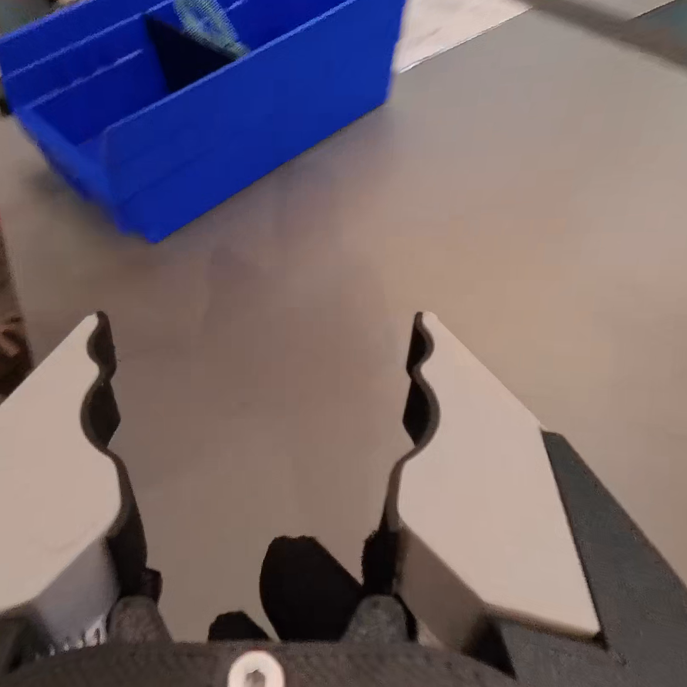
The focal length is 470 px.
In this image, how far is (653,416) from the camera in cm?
27.5

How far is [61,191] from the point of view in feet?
1.313

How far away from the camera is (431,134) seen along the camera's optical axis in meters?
0.428

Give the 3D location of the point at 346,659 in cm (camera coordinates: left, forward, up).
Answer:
(0.0, 5.1, -3.4)

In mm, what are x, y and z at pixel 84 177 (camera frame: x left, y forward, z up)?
(197, 329, 125)

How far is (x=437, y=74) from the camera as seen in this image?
48.5cm

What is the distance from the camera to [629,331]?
306 millimetres

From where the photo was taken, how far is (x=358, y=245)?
1.156 feet

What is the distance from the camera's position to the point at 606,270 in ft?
1.096

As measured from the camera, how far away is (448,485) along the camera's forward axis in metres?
0.081

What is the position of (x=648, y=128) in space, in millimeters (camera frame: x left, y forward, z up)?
(-227, 420, 165)

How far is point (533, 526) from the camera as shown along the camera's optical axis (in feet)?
0.249
